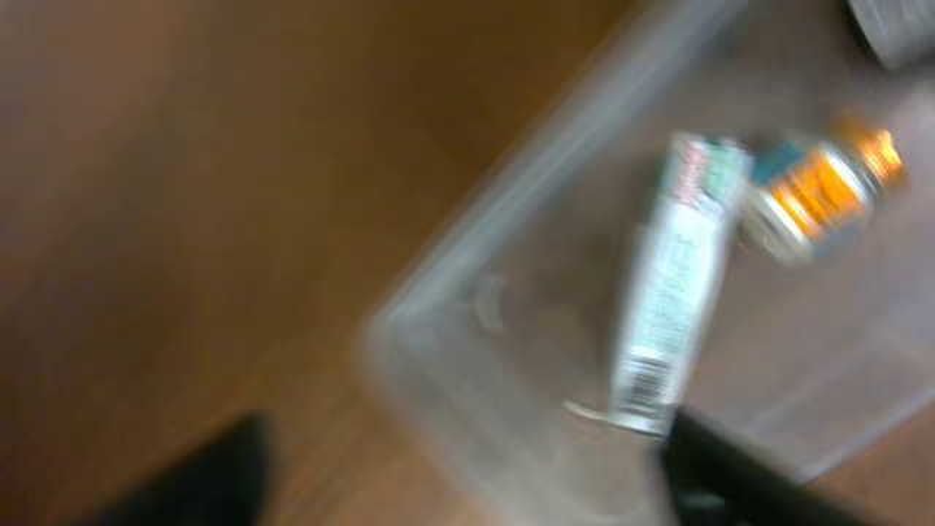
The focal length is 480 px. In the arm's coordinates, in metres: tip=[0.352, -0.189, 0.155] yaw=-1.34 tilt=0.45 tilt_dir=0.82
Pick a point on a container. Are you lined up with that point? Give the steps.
Container: at (488, 333)
Where the gripper would land: (547, 302)
Gap right in the image ~ -0.031 m
Gap up in the image ~ -0.019 m
Image right, in the arm's axes = (cos(yaw), sin(yaw)) = (cos(-1.34), sin(-1.34)) = (0.229, -0.973)
Image up, in the arm's axes = (-sin(yaw), cos(yaw)) = (0.973, 0.229)
Move = gap right * image right + gap up * image up = -0.031 * (0.229, -0.973) + (-0.019) * (0.973, 0.229) = (-0.026, 0.026) m
New position = tip + move = (0.352, -0.189) + (-0.026, 0.026) = (0.326, -0.163) m
Distance to move = sqrt((-0.026)**2 + 0.026**2) = 0.037 m
Lined up (within 0.02 m)? 0.037 >= 0.02, so no
